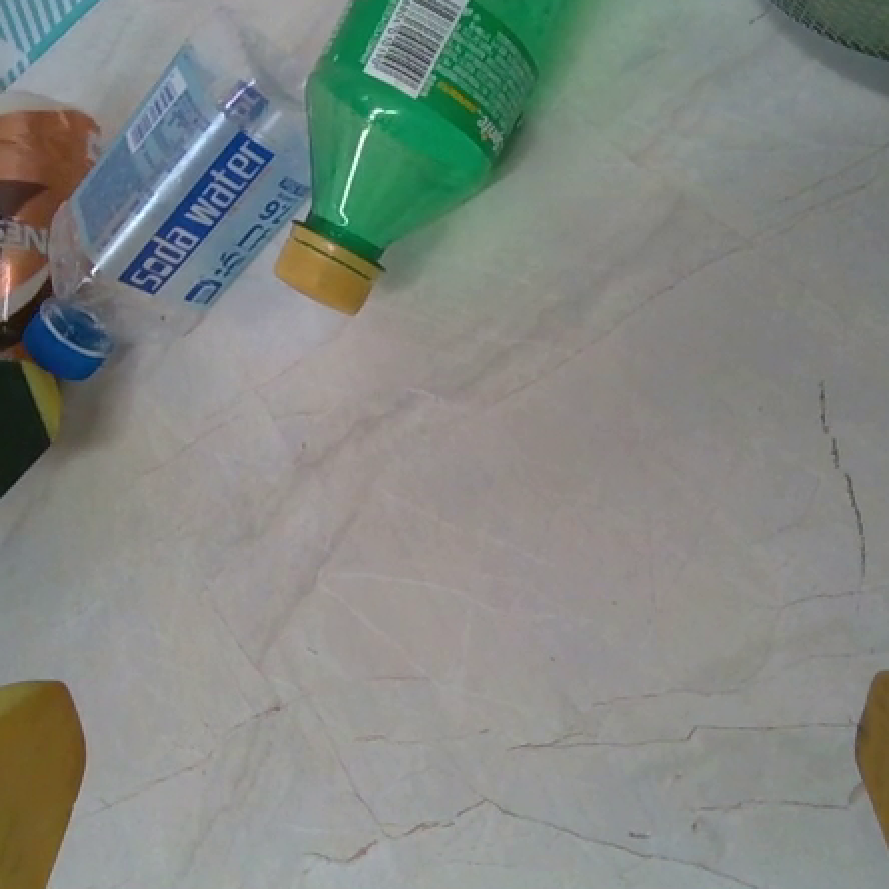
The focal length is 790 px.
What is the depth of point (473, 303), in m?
0.252
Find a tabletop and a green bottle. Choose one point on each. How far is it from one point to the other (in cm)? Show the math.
Tabletop: pixel (627, 545), depth ≈ 20.4 cm
Green bottle: pixel (445, 63), depth ≈ 21.5 cm
Gap across the image ≈ 13.9 cm
Depth gap = 21.5 − 20.4 = 1.1 cm
Total distance = √(gap across the image² + depth gap²) = √(13.9² + 1.1²) = 13.9 cm
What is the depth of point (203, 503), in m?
0.304
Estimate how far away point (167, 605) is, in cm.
30.2
